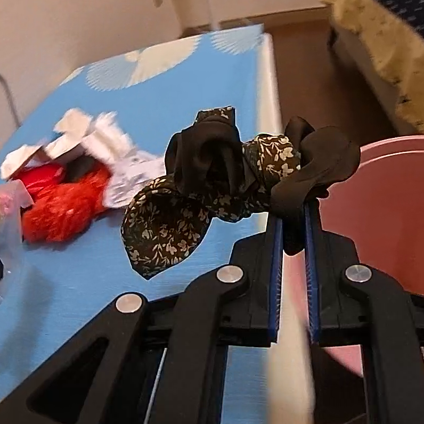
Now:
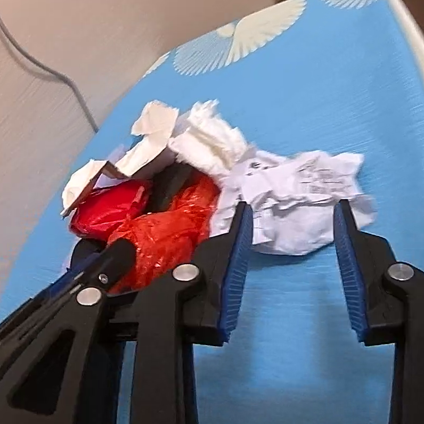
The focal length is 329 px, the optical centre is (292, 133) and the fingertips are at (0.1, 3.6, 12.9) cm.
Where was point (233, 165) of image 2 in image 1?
[121, 159]
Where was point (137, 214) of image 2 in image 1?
[56, 183]
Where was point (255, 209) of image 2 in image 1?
[132, 184]
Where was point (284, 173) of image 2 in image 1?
[153, 165]
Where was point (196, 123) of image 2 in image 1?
[100, 128]
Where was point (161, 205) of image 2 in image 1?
[73, 180]
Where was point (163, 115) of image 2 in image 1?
[80, 120]
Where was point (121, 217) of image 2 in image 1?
[45, 184]
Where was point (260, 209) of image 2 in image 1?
[135, 184]
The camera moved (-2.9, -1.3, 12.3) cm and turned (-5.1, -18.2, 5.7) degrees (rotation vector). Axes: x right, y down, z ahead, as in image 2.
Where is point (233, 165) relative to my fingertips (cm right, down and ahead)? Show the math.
Match in image 1: (121, 159)
Lens distortion: too large to triangulate
Depth ≈ 21.7 cm
Right of the camera = (x − centre x) × depth ÷ focal length = (233 − 292) × 21.7 ÷ 329 = -3.9 cm
Down from the camera = (y − centre y) × depth ÷ focal length = (165 − 133) × 21.7 ÷ 329 = 2.1 cm
From the fingertips = (right, down, depth) − fingertips = (-3.9, 2.1, 21.7) − (0.1, 3.6, 12.9) = (-4.0, -1.5, 8.8) cm
Between the fingers? no
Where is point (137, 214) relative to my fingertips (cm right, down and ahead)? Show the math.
Match in image 1: (56, 183)
Lens distortion: too large to triangulate
Depth ≈ 21.5 cm
Right of the camera ≈ -11.3 cm
Down from the camera ≈ 6.0 cm
From the fingertips = (right, down, depth) − fingertips = (-11.3, 6.0, 21.5) − (0.1, 3.6, 12.9) = (-11.4, 2.4, 8.6) cm
Between the fingers? no
